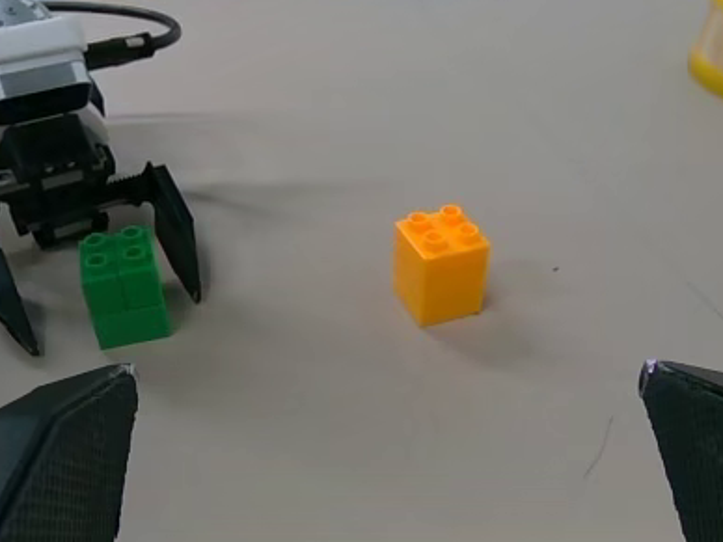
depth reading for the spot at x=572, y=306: 34.3 centimeters
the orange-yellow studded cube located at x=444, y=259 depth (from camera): 31.2 centimeters
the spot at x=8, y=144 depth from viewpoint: 31.5 centimeters
